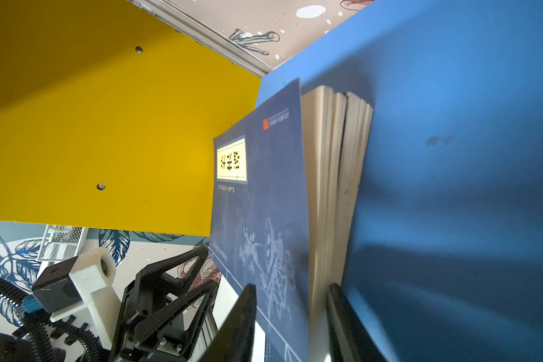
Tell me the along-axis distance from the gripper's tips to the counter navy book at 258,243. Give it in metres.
0.04 m.
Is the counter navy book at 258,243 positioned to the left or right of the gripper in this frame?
Left.
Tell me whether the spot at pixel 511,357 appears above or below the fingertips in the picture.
Below.
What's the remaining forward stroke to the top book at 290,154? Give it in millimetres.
34 mm.
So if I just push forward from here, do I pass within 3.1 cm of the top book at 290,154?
No.
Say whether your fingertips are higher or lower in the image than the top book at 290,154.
Lower.
